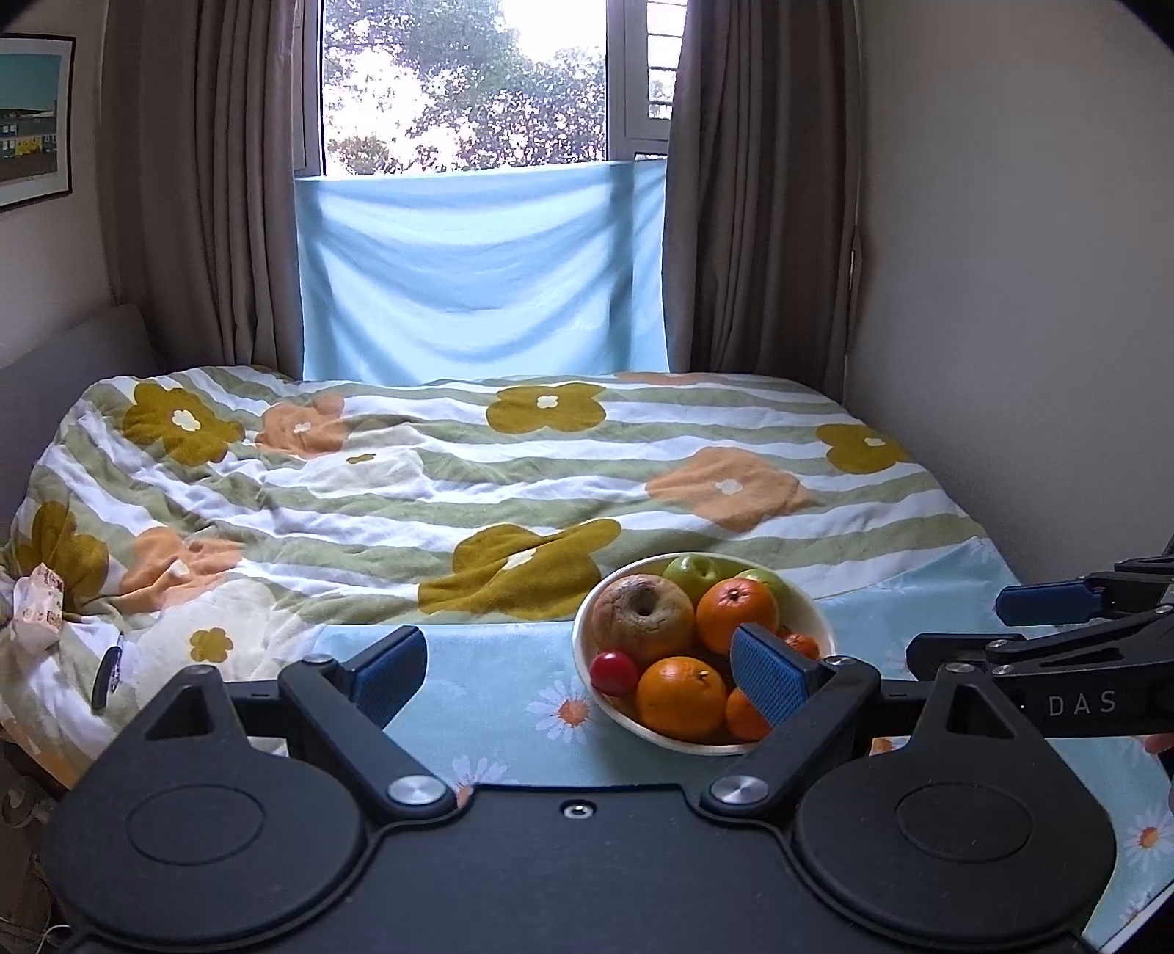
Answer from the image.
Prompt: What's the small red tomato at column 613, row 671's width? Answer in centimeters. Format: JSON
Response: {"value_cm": 3.2}

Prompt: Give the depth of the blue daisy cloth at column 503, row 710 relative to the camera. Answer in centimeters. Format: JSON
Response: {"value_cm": 37.0}

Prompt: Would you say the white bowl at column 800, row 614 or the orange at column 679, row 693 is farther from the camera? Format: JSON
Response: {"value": "white bowl"}

